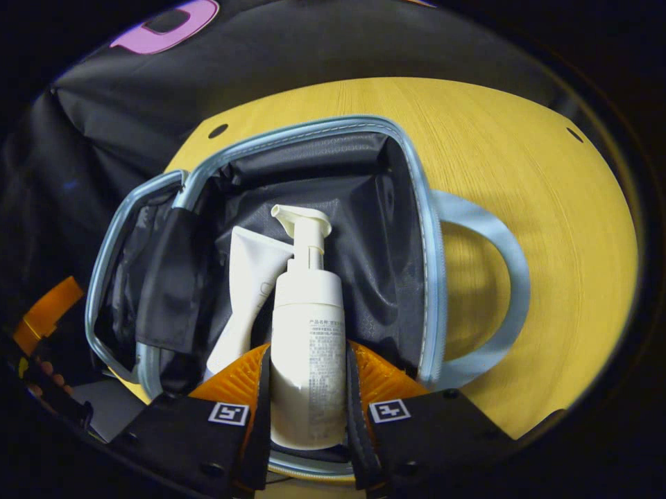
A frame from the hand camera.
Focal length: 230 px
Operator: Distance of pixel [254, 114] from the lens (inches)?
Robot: Its depth is about 15.7 in.
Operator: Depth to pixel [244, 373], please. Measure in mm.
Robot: Roughly 93 mm.
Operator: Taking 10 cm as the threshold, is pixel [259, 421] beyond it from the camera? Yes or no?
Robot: no
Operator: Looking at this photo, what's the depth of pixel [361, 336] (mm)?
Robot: 156 mm from the camera.
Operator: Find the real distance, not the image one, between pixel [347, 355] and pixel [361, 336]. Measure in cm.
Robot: Somewhere around 3.9 cm.
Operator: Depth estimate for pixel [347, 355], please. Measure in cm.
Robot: 11.8 cm or so.
